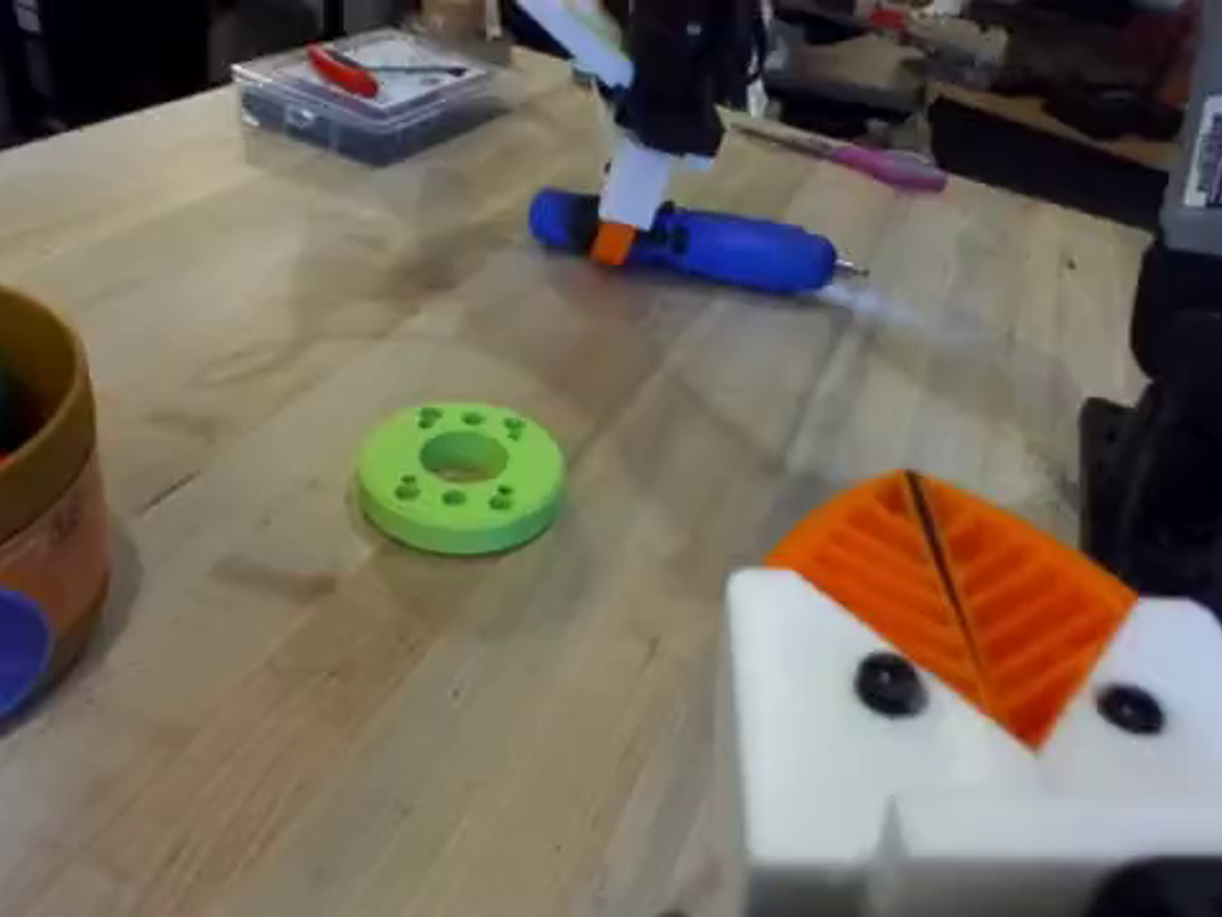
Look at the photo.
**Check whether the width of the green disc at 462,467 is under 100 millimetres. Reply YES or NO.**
YES

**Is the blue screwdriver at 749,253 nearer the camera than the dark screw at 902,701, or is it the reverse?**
the dark screw

